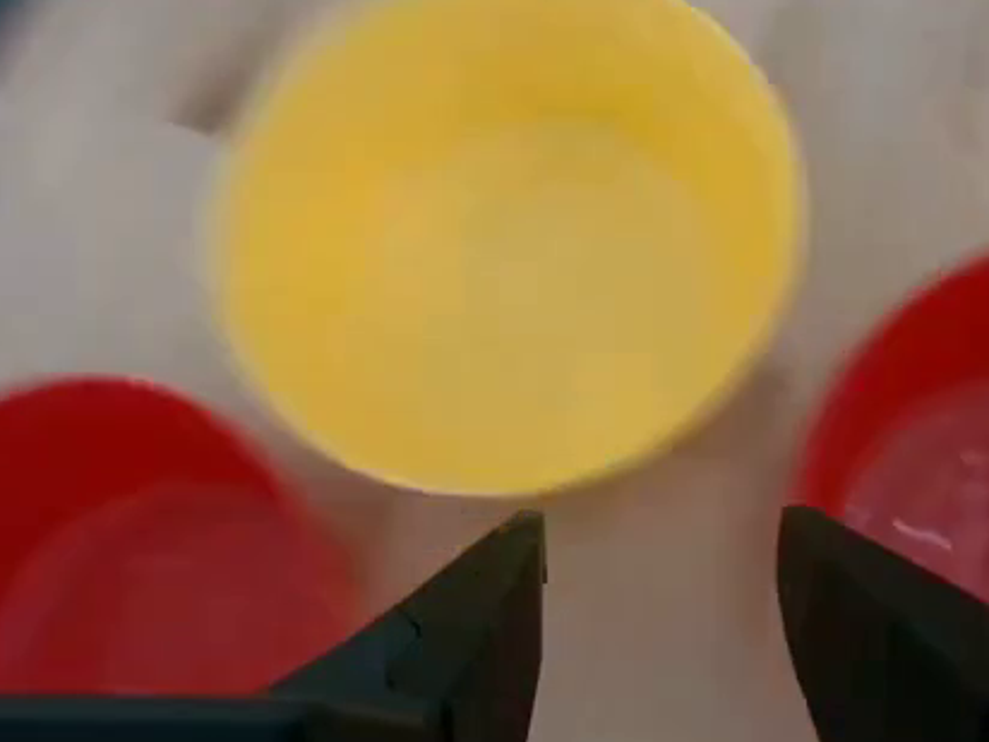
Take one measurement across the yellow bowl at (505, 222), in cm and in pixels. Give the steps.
True size ≈ 11.7 cm
Edges: (210, 232), (802, 232)
Size in pixels = 802 − 210 = 592 px
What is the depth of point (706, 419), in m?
0.185
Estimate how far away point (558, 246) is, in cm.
19.6
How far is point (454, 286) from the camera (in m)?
0.195
